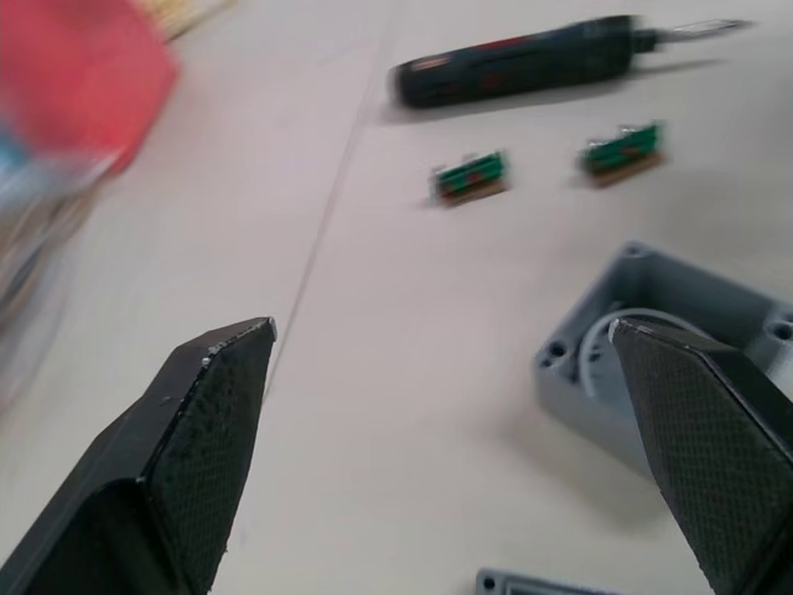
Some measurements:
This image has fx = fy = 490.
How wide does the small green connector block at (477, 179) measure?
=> Side to side, the width of the small green connector block at (477, 179) is about 2.3 centimetres.
